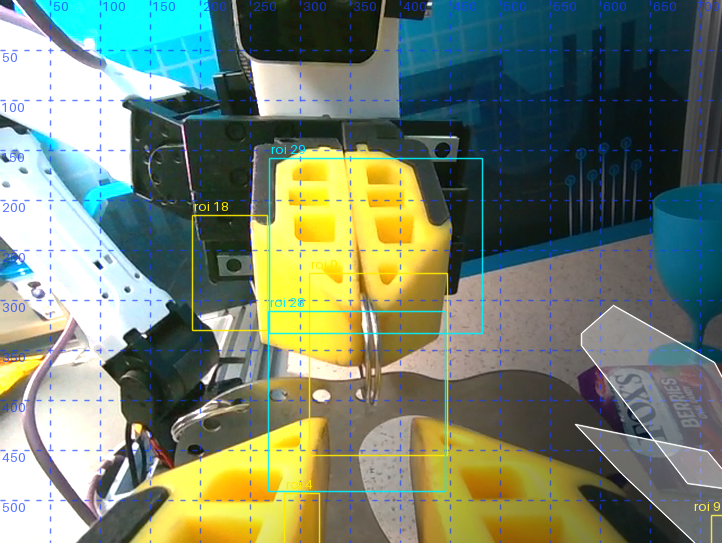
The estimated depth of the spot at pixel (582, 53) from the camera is 63.6 centimeters.
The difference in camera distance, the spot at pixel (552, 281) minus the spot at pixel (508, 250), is -13.7 centimeters.
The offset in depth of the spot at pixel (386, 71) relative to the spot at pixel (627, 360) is -29.7 centimeters.
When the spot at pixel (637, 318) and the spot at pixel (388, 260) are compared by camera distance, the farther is the spot at pixel (637, 318).
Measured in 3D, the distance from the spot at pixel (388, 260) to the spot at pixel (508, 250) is 69.7 centimeters.
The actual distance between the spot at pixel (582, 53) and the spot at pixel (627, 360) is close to 45.4 centimeters.
